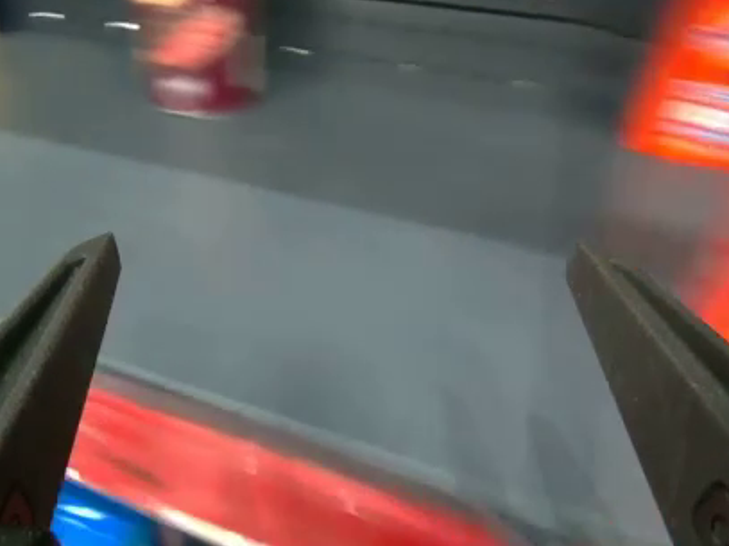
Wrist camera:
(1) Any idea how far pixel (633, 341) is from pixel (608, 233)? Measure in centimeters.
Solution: Estimated: 21.5 centimeters.
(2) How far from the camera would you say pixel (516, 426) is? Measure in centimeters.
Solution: Looks like 21.1 centimeters.
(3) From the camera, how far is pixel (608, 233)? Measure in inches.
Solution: The camera is 12.0 inches from pixel (608, 233).
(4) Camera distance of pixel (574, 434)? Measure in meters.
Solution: Roughly 0.211 meters.
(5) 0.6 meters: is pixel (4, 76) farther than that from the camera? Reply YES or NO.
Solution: NO
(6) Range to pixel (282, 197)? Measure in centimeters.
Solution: I'd say 30.8 centimeters.
